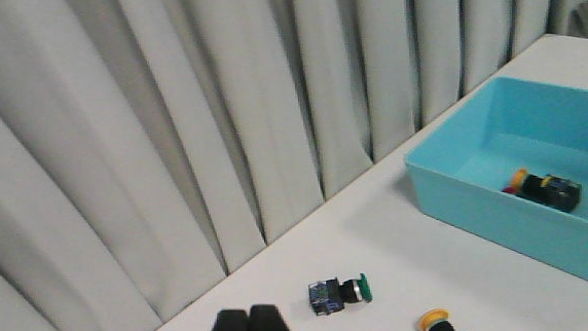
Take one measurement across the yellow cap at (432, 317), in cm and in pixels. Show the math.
True span ≈ 3.9 cm
Opposite edges: (417, 327), (446, 309)
Span in pixels = √((446 − 417)² + (327 − 309)²) = 34 px
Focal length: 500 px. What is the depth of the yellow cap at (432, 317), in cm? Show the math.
Depth = focal length × true span ÷ span in pixels = 500 × 3.9 ÷ 34 = 57.4 cm
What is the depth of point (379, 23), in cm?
70.7
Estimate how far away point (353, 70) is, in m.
0.76
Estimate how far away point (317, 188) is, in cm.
79.1
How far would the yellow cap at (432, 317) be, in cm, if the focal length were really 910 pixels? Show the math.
Depth = focal length × true span ÷ span in pixels = 910 × 3.9 ÷ 34 = 104.4 cm
